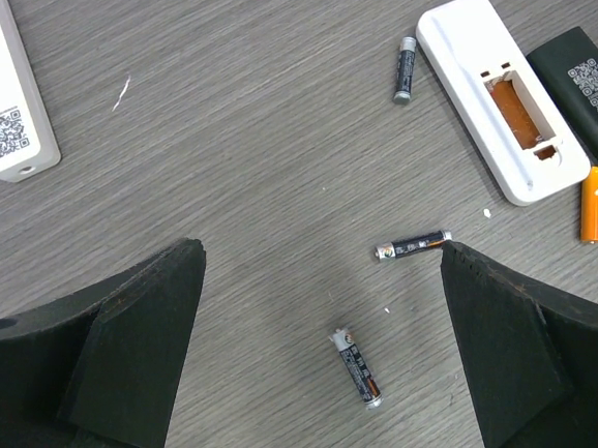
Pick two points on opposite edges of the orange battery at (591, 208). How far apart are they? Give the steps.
Real size ≈ 4.3 cm
Edges: (591, 242), (593, 167)
Size in pixels = √((593 - 591)² + (242 - 167)²) = 75 px
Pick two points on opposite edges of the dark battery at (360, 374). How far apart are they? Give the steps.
Real size ≈ 4.3 cm
Edges: (337, 329), (377, 406)
Size in pixels = √((377 - 337)² + (406 - 329)²) = 87 px
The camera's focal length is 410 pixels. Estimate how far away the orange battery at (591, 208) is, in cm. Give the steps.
Distance = focal length × real size / size in pixels = 410 × 4.3 / 75 = 23.5 cm
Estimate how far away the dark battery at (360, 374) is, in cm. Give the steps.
Distance = focal length × real size / size in pixels = 410 × 4.3 / 87 = 20.3 cm
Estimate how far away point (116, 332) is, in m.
0.087
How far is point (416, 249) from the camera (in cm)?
22.2
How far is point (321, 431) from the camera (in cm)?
21.0
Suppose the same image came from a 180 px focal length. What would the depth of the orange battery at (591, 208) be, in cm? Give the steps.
Distance = focal length × real size / size in pixels = 180 × 4.3 / 75 = 10.3 cm
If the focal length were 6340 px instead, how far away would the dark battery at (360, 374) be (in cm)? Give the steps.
Distance = focal length × real size / size in pixels = 6340 × 4.3 / 87 = 313.4 cm
